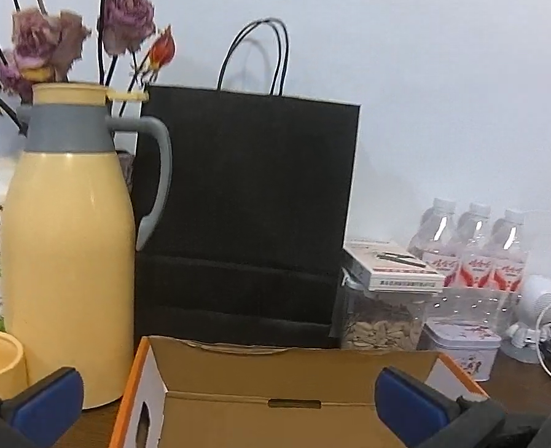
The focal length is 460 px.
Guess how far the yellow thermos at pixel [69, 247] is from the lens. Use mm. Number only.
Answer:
374
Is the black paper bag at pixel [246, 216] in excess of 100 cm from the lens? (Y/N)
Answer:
N
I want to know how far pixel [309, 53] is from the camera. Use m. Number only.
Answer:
0.608
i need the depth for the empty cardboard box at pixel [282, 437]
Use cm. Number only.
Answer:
41.4
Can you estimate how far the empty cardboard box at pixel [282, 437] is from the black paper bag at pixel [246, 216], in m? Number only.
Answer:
0.252
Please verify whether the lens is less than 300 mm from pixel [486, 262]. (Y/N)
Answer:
N
